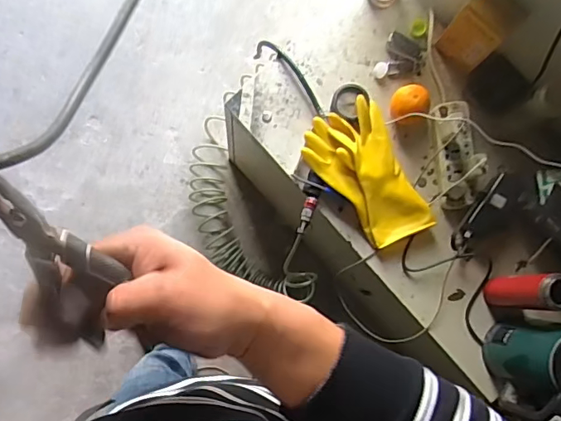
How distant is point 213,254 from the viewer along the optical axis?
1.191 m

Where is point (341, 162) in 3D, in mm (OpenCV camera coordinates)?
(101, -79, 903)

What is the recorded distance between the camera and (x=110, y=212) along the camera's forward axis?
1226 mm

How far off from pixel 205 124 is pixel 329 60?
39.4 cm

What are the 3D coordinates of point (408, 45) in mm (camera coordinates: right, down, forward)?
(220, -284, 974)

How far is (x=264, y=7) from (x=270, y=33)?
0.218 feet

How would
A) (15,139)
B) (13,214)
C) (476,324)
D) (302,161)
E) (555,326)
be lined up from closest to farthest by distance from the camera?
(13,214) < (555,326) < (476,324) < (302,161) < (15,139)

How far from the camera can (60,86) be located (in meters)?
1.261

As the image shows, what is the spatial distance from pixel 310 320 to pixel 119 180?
1018 millimetres

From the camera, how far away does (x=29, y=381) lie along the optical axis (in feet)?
3.587

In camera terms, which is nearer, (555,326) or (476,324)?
(555,326)

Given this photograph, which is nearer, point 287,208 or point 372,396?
point 372,396

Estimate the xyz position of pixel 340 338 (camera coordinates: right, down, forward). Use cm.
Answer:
(3.9, 8.6, 32.8)

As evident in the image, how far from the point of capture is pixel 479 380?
81.7 cm

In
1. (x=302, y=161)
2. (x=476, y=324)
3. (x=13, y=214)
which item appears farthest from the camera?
(x=302, y=161)

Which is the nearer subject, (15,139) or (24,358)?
(24,358)

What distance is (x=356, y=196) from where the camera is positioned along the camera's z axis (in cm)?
90.2

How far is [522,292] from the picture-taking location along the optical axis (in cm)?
77.8

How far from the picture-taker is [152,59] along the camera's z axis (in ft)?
4.211

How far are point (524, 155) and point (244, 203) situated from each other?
60.1cm

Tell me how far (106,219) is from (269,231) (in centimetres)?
41.8

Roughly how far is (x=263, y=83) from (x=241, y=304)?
0.722 meters

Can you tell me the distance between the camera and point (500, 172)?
873 mm
